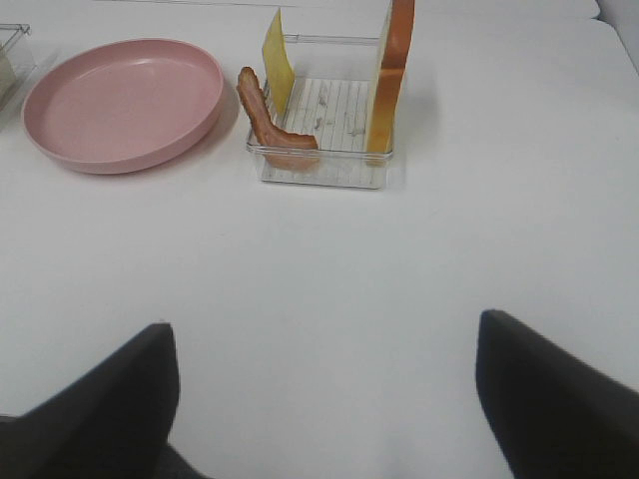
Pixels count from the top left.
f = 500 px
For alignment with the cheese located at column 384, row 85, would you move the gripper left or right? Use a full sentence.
In this image, the cheese located at column 384, row 85 sits on the gripper's right.
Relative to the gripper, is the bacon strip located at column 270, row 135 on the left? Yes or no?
yes
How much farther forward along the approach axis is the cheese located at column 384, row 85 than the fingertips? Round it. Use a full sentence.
For the fingertips to be even with the cheese located at column 384, row 85, the arm must advance 0.33m.
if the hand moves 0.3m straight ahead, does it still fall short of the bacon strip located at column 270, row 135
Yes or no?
yes
